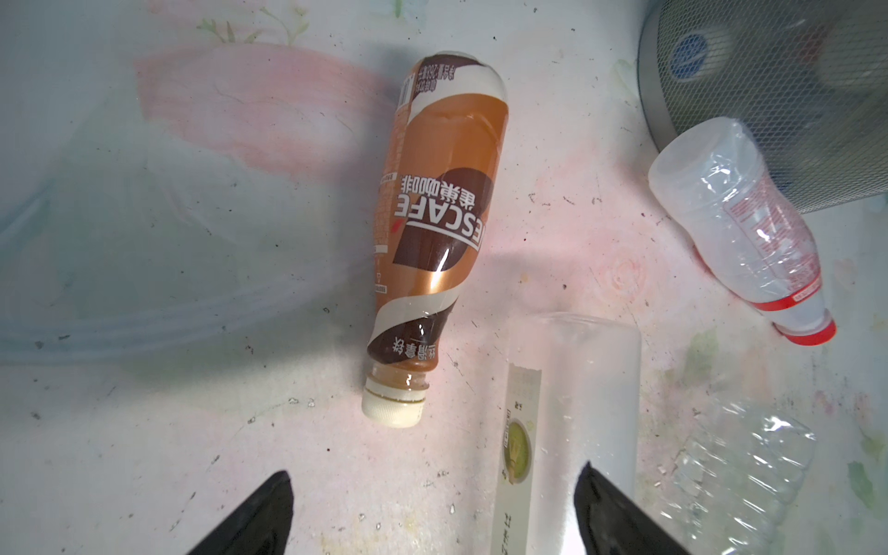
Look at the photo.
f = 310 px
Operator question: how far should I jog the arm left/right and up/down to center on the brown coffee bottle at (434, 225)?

Right 0.3cm and up 5.3cm.

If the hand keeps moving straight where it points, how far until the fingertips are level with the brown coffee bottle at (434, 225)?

8.0cm.

